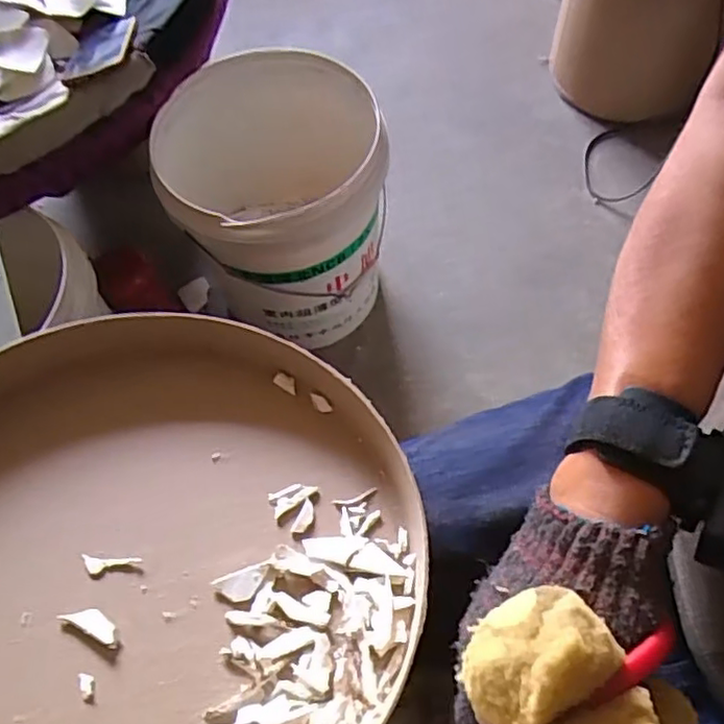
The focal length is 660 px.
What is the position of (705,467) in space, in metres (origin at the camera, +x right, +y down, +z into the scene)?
(0.151, 0.047, 0.291)

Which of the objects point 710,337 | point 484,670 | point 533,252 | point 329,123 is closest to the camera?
point 484,670

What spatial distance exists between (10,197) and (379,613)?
66.5cm

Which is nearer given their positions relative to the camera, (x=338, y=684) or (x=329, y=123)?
(x=338, y=684)

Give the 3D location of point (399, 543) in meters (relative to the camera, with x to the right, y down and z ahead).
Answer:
(0.022, 0.108, 0.396)

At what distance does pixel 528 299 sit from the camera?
3.432ft

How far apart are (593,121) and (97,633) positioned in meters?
1.10

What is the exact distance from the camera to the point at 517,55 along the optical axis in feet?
4.11

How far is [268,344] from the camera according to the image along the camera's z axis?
443 millimetres

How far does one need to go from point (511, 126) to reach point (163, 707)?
1.12m

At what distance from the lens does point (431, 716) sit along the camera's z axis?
0.53 m

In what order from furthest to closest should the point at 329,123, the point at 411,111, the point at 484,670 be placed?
1. the point at 411,111
2. the point at 329,123
3. the point at 484,670

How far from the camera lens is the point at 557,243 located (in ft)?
3.51

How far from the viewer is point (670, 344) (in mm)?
285

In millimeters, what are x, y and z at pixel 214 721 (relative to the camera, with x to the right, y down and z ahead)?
(-73, 179, 329)

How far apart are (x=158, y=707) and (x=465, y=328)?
0.80m

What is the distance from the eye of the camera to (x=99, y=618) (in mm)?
350

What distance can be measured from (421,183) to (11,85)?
24.49 inches

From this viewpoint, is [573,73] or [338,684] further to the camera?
[573,73]

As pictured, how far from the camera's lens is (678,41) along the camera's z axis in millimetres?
990

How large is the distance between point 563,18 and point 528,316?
0.47 metres

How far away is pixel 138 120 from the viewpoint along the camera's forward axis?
809 mm

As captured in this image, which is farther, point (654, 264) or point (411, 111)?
point (411, 111)
